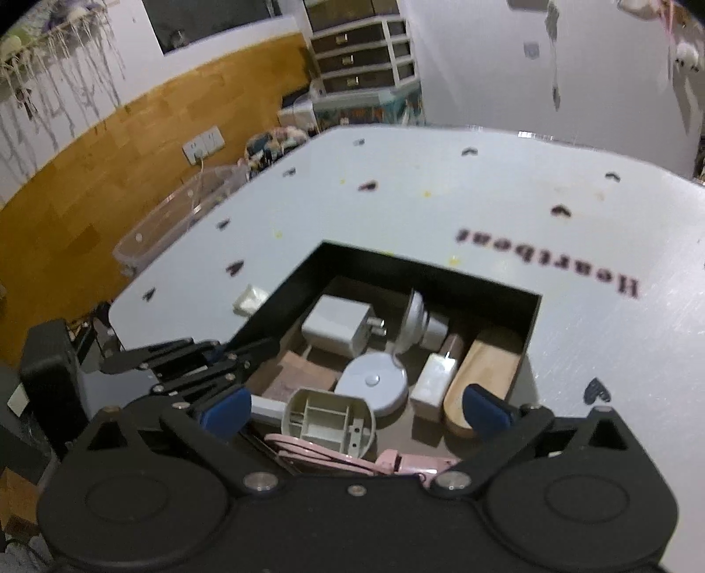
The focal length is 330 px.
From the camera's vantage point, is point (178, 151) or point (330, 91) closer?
point (178, 151)

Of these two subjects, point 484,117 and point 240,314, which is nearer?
point 240,314

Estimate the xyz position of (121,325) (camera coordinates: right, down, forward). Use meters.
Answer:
(-0.383, 0.031, 0.427)

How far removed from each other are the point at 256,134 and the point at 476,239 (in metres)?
1.219

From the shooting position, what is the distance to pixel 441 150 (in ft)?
1.744

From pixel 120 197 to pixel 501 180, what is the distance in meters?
1.134

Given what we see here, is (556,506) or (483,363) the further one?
(483,363)

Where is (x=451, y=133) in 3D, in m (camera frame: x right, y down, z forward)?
(0.186, -0.348, 0.580)

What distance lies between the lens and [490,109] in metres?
1.021

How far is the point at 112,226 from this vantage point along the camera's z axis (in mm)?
871

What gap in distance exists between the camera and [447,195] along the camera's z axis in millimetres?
431

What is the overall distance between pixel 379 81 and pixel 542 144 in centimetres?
76.9

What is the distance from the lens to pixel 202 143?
1039 mm

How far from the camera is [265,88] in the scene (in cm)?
114.9

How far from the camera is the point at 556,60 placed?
72.0 cm

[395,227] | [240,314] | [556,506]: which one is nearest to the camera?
[556,506]

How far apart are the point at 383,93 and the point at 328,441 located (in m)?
1.134

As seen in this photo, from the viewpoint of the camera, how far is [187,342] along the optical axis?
248 mm

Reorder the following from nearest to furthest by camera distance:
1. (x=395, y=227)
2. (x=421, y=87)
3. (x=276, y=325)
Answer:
(x=276, y=325), (x=395, y=227), (x=421, y=87)

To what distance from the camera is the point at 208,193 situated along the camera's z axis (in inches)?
34.43

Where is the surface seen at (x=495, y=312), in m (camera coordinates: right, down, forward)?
(0.103, 0.005, 0.234)

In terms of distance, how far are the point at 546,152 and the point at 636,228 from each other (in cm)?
23.3

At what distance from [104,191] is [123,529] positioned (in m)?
1.200
